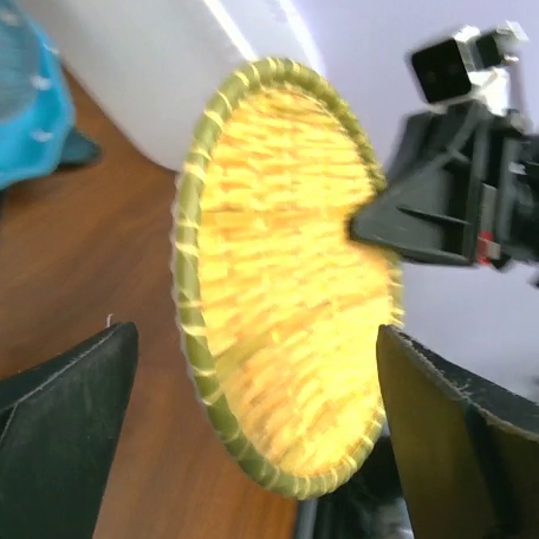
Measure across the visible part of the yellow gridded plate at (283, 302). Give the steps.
True span ≈ 16.1 cm
Opposite edges: (248, 64), (323, 494)
Span in the image = sqrt((323 - 248)^2 + (494 - 64)^2) = 436 px
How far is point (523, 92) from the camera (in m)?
0.541
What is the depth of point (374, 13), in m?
0.539
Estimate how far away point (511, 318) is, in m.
0.686
